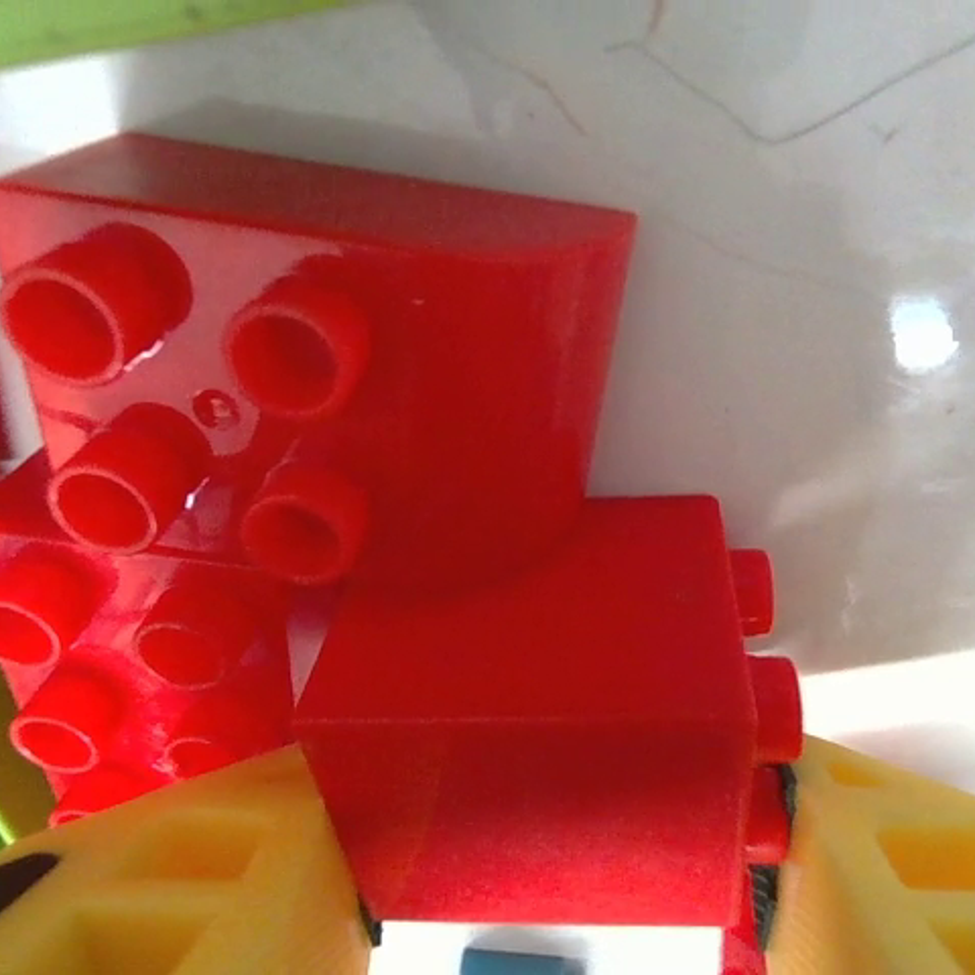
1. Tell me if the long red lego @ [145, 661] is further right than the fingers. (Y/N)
N
